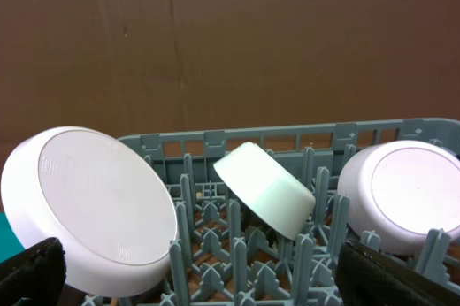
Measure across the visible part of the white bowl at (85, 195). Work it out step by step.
Real size ≈ 16.8 cm
Edge pixels: (18, 147), (165, 272)
Size in pixels = √((165 − 18)² + (272 − 147)²) = 193 px
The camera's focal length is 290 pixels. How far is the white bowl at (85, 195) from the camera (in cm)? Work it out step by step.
Depth = focal length × real size ÷ size in pixels = 290 × 16.8 ÷ 193 = 25.2 cm
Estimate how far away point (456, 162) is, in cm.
26.1
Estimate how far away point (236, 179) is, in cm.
27.9
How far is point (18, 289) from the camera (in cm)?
7.2
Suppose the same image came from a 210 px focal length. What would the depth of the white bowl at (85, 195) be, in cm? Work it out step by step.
Depth = focal length × real size ÷ size in pixels = 210 × 16.8 ÷ 193 = 18.3 cm
